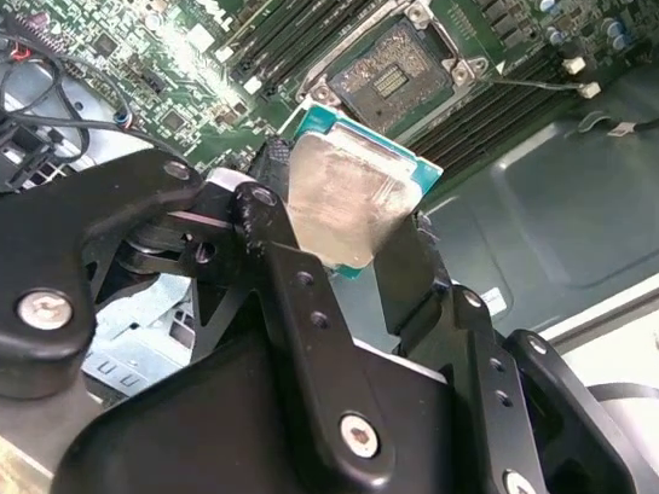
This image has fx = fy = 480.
Distance of the spot at pixel column 529, row 102 from the lens?
Answer:
301 millimetres
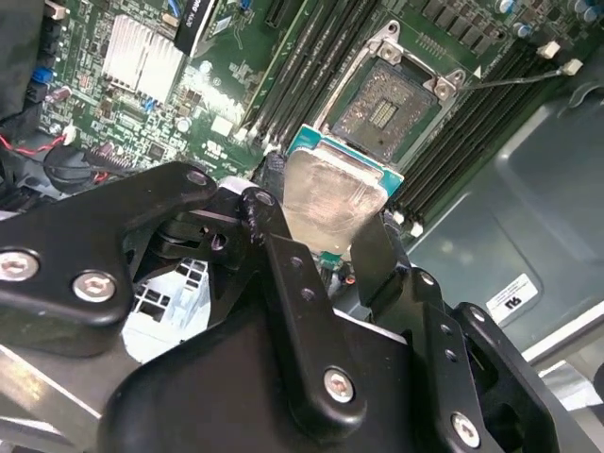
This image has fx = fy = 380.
Distance of the spot at pixel column 334, row 53 from the lens?
Answer:
243 millimetres
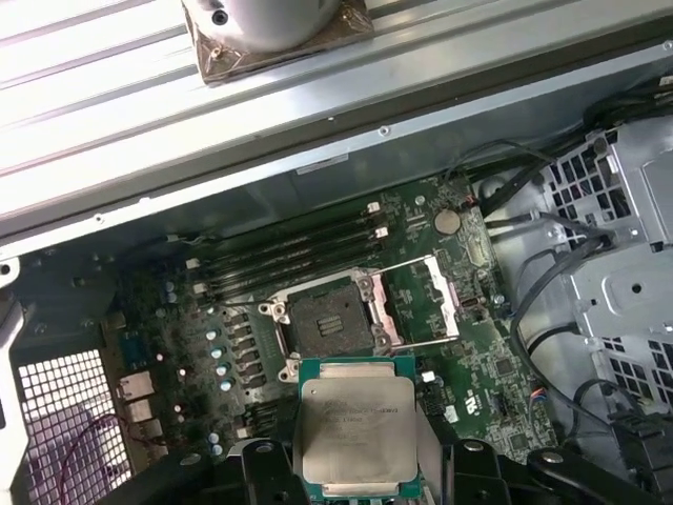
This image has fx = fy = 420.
Distance of the spot at pixel column 664, row 193 from the lens?
Answer:
254 millimetres
